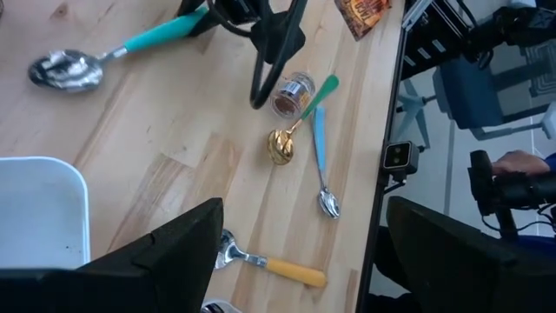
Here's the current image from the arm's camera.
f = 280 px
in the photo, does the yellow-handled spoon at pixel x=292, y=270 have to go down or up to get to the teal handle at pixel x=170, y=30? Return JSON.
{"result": "up"}

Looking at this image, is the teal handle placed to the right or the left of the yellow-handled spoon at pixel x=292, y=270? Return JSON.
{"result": "left"}

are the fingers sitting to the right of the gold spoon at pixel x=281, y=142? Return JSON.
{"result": true}

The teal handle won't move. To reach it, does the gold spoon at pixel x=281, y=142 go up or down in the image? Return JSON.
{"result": "up"}

